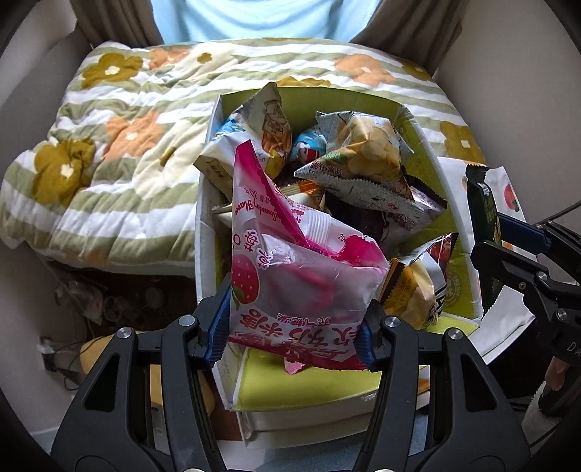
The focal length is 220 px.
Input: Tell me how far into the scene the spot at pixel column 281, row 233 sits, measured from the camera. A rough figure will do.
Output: around 8 cm
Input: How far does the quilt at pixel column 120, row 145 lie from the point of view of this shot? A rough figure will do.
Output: around 53 cm
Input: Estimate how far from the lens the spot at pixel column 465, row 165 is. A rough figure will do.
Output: around 41 cm
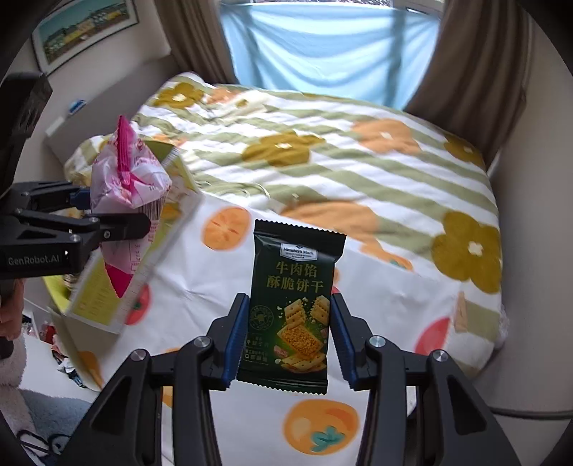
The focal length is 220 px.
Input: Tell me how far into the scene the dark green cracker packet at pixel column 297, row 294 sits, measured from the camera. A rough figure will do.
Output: around 11 cm
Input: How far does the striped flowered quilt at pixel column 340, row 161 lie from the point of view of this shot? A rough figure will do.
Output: around 68 cm
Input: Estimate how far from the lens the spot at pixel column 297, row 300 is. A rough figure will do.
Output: around 11 cm
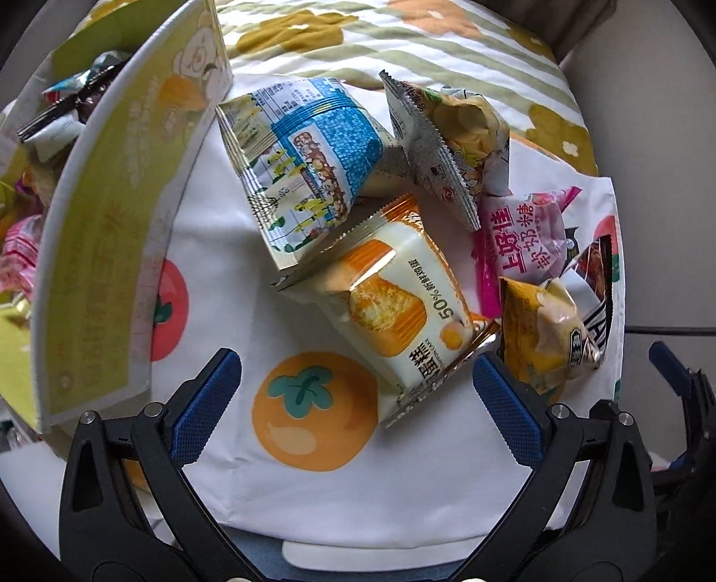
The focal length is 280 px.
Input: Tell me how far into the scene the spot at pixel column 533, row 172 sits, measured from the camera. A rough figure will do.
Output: around 23 cm
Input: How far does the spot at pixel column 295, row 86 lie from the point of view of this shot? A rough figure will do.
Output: around 13 cm
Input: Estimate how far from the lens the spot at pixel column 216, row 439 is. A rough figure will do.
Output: around 16 cm
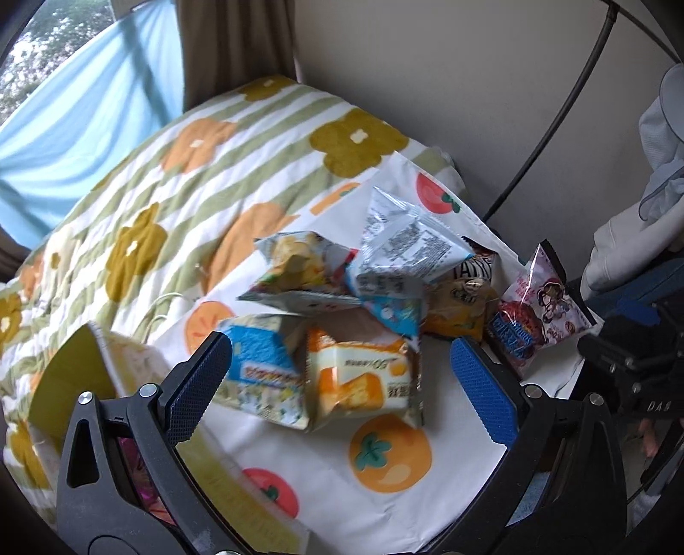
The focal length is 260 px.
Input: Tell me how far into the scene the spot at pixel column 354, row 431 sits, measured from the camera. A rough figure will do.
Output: around 23 cm
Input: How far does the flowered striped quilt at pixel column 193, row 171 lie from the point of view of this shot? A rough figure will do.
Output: around 68 cm
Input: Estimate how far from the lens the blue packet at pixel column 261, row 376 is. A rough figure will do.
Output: around 19 cm
